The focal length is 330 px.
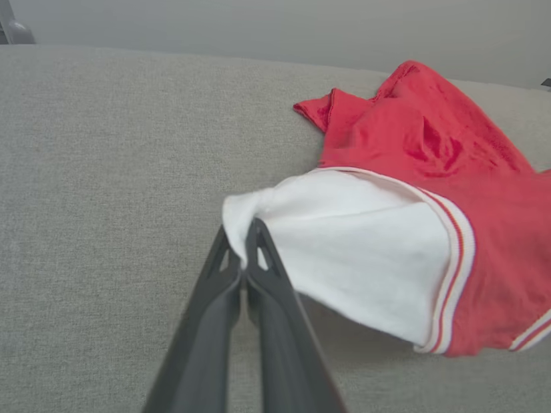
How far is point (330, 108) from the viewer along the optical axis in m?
0.353

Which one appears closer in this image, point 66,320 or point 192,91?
point 66,320

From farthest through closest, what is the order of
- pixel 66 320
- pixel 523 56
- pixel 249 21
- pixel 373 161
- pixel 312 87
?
pixel 523 56, pixel 249 21, pixel 312 87, pixel 373 161, pixel 66 320

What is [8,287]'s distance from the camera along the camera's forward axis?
0.189m

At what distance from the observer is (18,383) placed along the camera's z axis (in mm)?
168

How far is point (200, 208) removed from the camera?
0.257 meters

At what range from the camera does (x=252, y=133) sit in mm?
317

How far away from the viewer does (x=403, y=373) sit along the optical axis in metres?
0.240

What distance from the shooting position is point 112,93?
11.95 inches

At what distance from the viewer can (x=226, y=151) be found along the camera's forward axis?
296mm

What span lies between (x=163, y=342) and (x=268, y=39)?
56.0 cm

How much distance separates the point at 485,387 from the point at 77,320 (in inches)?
11.54

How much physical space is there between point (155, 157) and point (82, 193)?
66 millimetres

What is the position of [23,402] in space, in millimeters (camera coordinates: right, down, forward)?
(-144, 114, 165)

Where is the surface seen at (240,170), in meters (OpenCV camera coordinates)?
(-0.031, -0.032, 0.288)

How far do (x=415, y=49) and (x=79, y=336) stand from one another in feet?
2.353

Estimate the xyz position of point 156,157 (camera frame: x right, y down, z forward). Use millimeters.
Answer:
(-103, -43, 271)

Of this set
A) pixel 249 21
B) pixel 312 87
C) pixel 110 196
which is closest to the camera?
pixel 110 196

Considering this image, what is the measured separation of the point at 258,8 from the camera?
0.546 meters

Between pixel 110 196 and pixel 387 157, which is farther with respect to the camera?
pixel 387 157

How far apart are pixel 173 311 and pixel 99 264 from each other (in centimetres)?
6.2

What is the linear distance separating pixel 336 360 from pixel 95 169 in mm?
235

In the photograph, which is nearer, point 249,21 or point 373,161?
point 373,161
